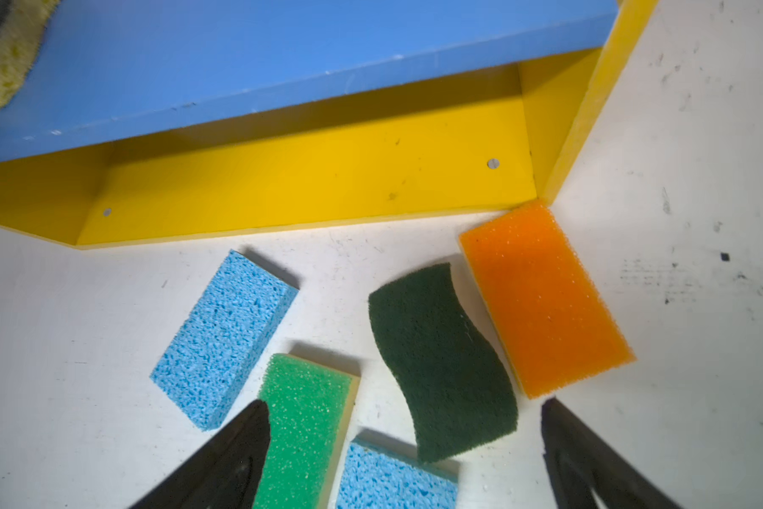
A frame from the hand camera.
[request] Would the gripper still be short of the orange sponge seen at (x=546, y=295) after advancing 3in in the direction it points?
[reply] Yes
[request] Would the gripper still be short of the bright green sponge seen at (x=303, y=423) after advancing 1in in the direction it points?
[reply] Yes
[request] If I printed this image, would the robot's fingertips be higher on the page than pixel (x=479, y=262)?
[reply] No
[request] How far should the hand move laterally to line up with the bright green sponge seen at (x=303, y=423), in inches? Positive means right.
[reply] -2.8
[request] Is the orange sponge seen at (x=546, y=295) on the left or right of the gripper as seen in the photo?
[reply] right
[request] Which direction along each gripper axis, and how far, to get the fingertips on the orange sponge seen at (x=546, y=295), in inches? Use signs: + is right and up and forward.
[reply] 3.8, -1.0, 3.7
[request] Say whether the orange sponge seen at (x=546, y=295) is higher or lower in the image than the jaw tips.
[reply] Higher
